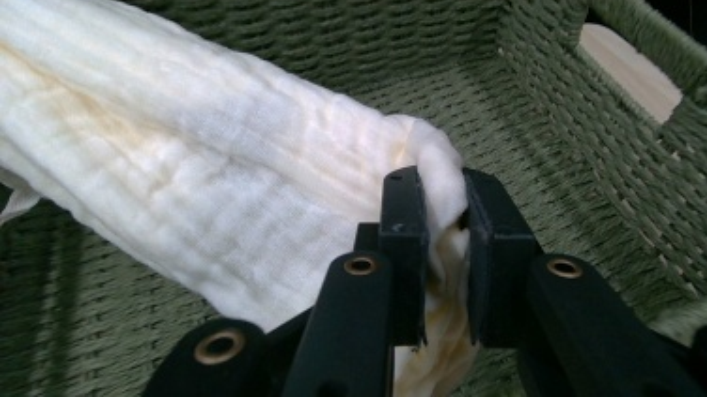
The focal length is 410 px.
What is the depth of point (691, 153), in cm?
20.1
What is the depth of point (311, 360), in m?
0.050
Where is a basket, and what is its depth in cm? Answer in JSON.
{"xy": [433, 31], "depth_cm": 32.3}
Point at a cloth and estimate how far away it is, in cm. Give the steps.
Location: (217, 162)
Endpoints: (183, 284), (280, 70)
Size in the image = sqrt((280 - 183)**2 + (284 - 70)**2) = 235 px
True size ~ 5.9 cm
Distance from the camera = focal length * true size / size in the image = 410 * 5.9 / 235 = 10.3 cm
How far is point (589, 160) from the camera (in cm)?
27.7
